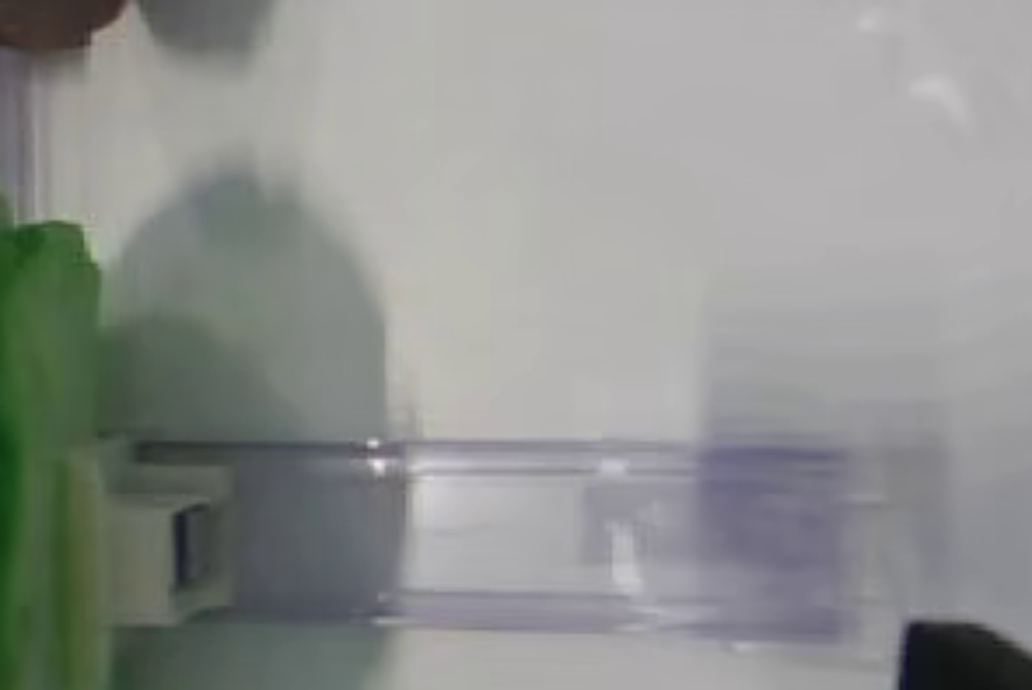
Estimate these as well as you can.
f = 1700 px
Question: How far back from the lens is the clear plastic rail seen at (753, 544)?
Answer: Estimated at 11.8 inches.

